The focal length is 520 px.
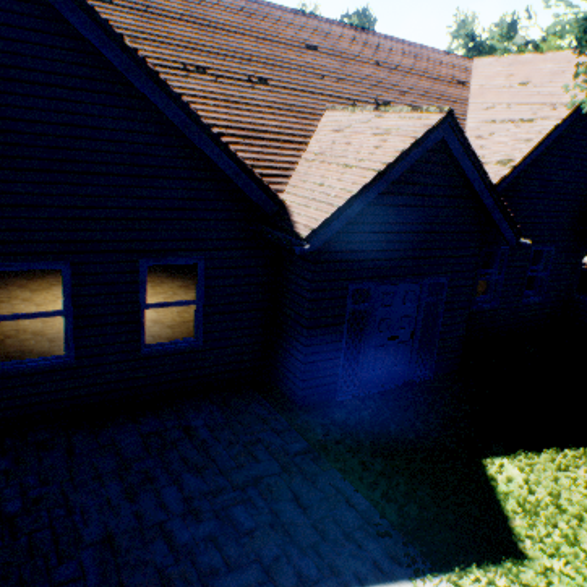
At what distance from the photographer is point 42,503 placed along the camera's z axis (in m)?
6.82

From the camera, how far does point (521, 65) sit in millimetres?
14851

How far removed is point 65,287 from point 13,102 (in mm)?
2552

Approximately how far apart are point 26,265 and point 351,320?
850 cm

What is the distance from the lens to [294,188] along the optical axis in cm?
925

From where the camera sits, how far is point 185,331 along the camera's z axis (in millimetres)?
12672

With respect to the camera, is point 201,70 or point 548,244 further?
point 548,244

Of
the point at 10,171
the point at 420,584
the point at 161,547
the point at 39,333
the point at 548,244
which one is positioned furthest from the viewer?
the point at 548,244

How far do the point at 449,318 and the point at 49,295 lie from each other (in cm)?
1038

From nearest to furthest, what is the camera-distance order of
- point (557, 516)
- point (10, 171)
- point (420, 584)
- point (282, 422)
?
point (420, 584)
point (557, 516)
point (10, 171)
point (282, 422)

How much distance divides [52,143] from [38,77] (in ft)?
2.74

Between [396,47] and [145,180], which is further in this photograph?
[396,47]

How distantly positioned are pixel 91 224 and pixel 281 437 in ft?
14.3

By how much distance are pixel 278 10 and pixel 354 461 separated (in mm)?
11235

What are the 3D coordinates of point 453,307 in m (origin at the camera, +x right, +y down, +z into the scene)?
(3.44, 0.28, 10.71)

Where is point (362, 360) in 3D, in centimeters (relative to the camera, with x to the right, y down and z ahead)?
(138, 129, 993)

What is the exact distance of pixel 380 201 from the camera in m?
9.00

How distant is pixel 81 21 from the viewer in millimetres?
6905

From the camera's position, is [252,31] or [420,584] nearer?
[420,584]

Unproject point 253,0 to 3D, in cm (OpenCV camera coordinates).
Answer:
(-90, -726, 1307)

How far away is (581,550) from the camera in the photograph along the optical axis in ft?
20.3

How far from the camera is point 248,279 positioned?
9.53 metres

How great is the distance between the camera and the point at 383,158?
8344 millimetres
